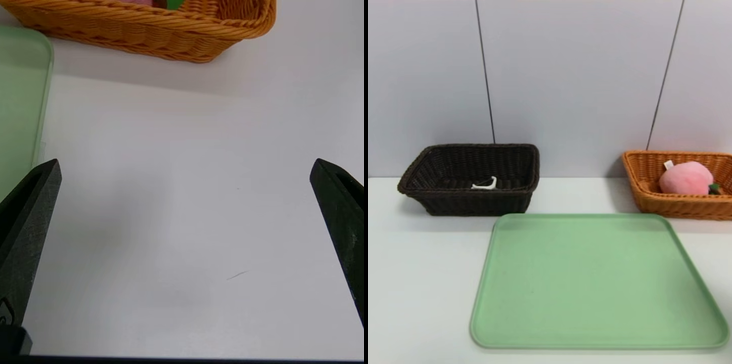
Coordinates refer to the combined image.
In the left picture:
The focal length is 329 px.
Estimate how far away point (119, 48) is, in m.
0.374
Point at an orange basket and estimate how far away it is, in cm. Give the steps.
Pixel: (143, 28)
Edge pixels: (40, 31), (268, 31)
Size in pixels = 268 − 40 = 228 px
Physical size ≈ 24.2 cm
Distance from the camera = focal length × physical size ÷ size in pixels = 329 × 24.2 ÷ 228 = 34.9 cm
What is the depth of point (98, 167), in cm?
32.8
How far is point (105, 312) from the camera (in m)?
0.284
